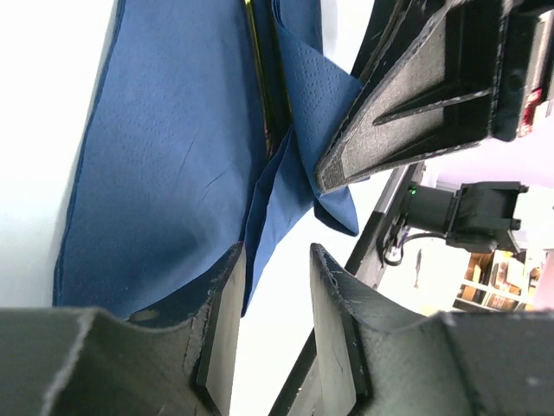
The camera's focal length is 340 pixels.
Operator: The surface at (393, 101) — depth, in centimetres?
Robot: 14.3 centimetres
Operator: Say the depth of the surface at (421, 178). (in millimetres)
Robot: 535 millimetres
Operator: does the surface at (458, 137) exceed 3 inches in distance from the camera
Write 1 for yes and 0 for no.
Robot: 1
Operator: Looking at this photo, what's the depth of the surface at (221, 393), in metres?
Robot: 0.092 metres
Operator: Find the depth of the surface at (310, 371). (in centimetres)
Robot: 32.6 centimetres
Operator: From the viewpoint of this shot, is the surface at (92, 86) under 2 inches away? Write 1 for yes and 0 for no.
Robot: 0
